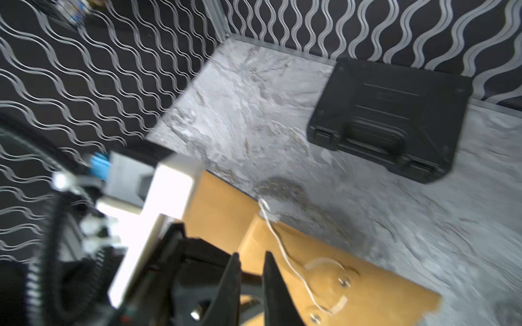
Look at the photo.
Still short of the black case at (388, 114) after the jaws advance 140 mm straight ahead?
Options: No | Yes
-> Yes
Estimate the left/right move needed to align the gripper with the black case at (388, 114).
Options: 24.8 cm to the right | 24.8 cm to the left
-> 24.8 cm to the right
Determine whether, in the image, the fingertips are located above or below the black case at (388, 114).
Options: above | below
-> below
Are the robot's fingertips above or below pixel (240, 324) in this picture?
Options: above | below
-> above
